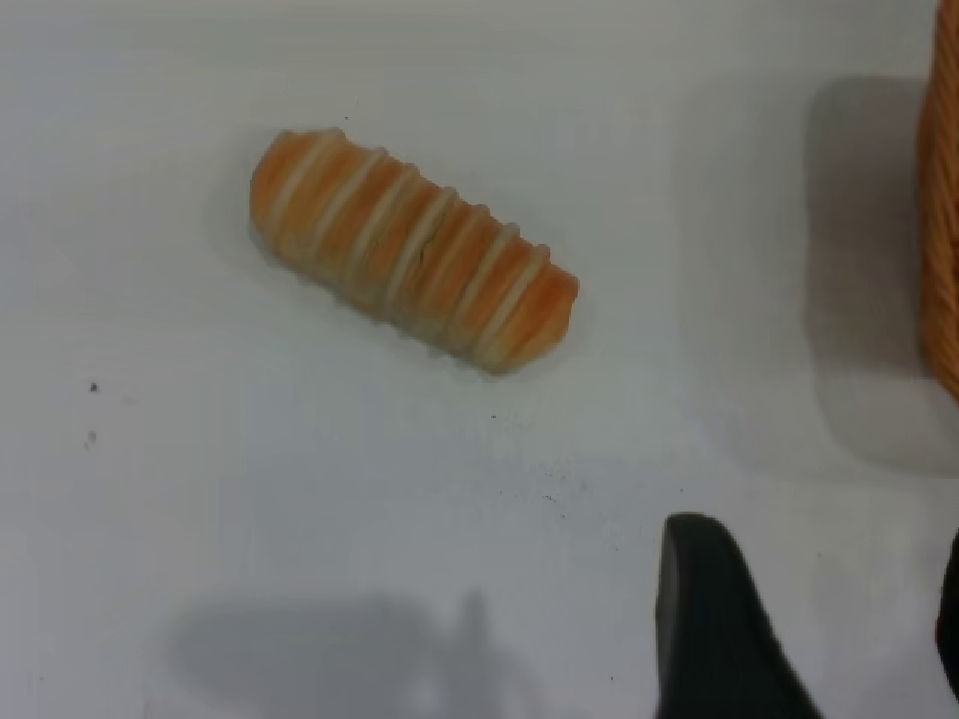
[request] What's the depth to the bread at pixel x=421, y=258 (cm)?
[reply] ~34.1 cm
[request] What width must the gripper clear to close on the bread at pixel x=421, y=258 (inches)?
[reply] ~2.3 in
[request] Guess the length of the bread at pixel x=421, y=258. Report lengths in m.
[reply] ~0.132 m
